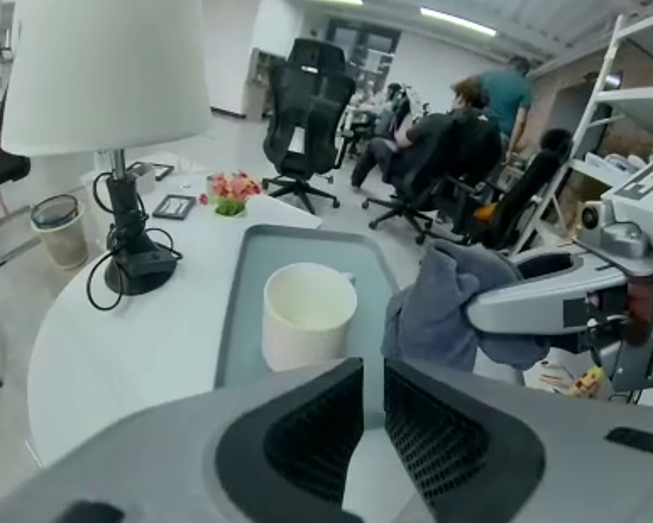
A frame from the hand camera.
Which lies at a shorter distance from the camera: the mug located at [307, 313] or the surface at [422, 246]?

Looks like the mug located at [307, 313].

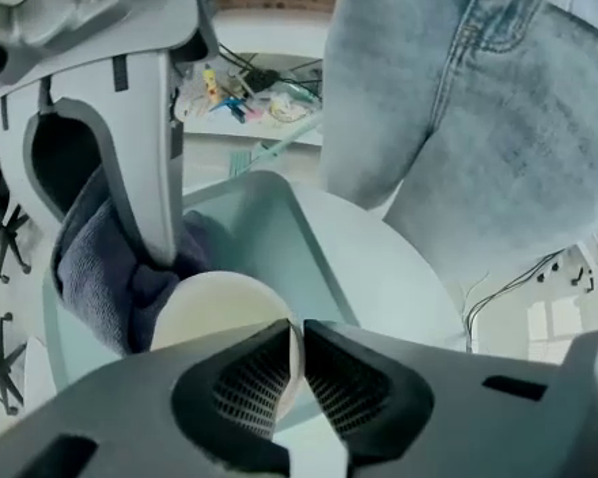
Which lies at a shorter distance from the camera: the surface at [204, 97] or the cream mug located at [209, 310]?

Looks like the cream mug located at [209, 310].

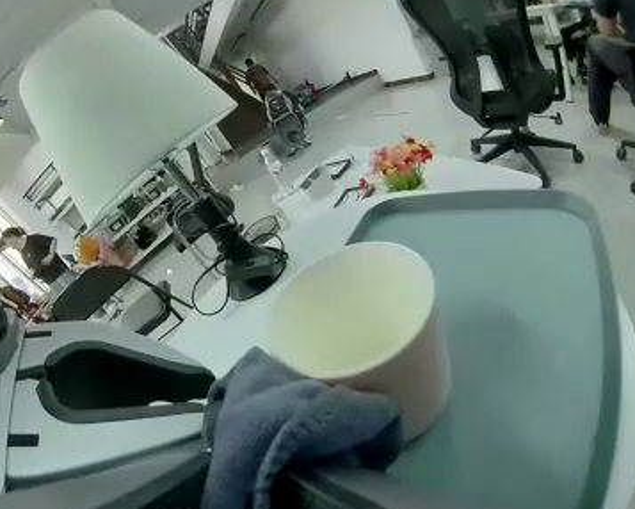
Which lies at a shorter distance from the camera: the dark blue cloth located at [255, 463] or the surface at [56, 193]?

Looks like the dark blue cloth located at [255, 463].

